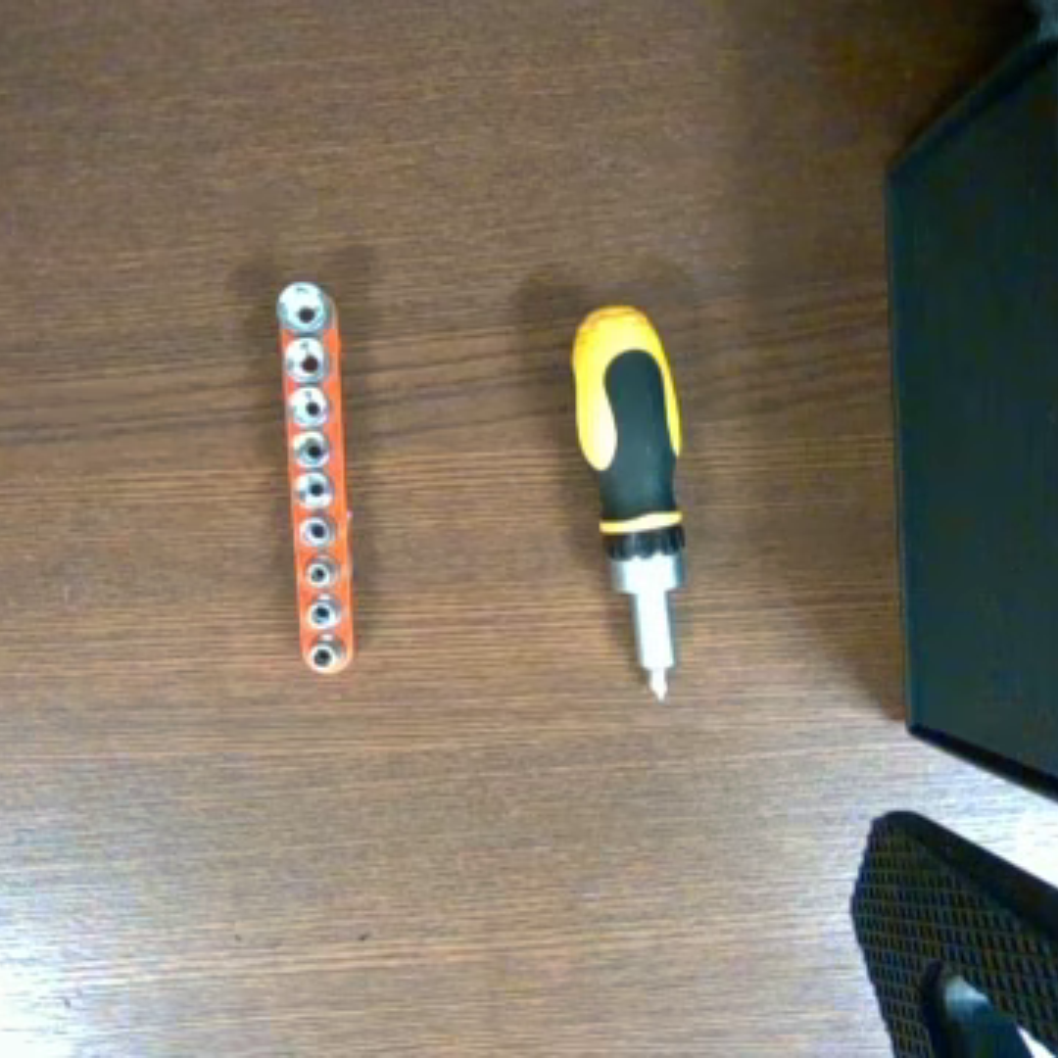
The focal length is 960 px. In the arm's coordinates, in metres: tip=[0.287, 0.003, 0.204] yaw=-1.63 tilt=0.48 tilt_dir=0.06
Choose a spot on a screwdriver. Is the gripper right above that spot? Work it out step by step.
Screwdriver: at (624, 371)
Spot straight below the gripper: (451, 653)
Error right in the image ≈ 0.049 m
Error up in the image ≈ 0.084 m
Image right, in the arm's axes = (cos(yaw), sin(yaw)) = (cos(-1.63), sin(-1.63)) = (-0.059, -0.998)
Image up, in the arm's axes = (-sin(yaw), cos(yaw)) = (0.998, -0.059)
Move = error right · image right + error up · image up = 0.049 · (-0.059, -0.998) + 0.084 · (0.998, -0.059) = (0.081, -0.054) m
Target = tip + move = (0.287, 0.003) + (0.081, -0.054) = (0.368, -0.051) m
Length of the move = √(0.081² + (-0.054)²) = 0.097 m
Lined up (within 0.02 m)? 0.097 ≥ 0.02, so no
